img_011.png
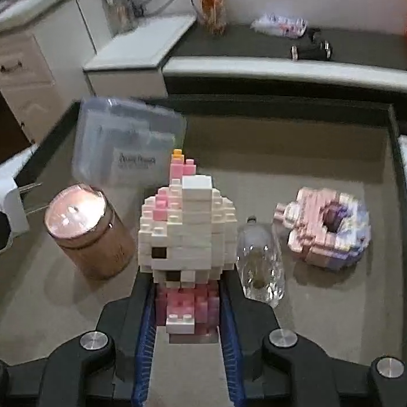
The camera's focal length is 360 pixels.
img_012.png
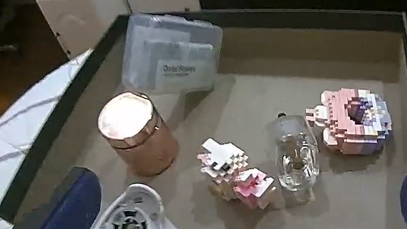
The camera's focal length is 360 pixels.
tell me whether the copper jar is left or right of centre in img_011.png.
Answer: Left.
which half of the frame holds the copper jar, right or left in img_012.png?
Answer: Left.
